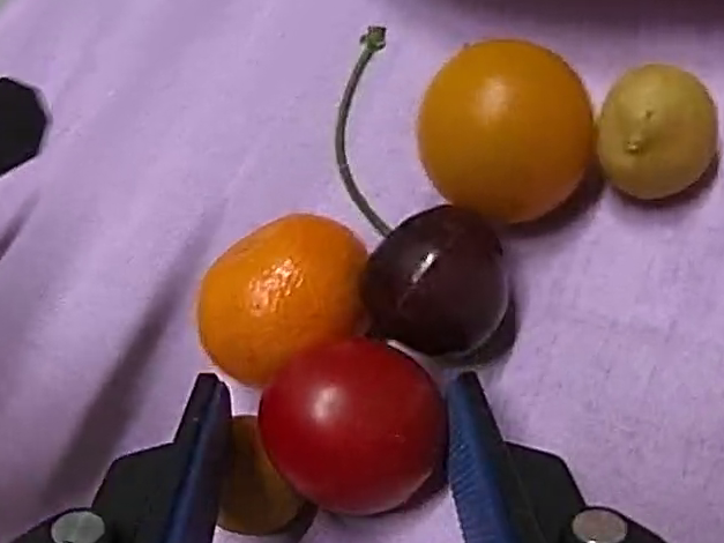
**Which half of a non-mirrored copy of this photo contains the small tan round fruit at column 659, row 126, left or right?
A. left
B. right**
B

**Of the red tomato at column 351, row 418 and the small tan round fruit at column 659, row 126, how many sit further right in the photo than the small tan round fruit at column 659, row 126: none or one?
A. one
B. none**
B

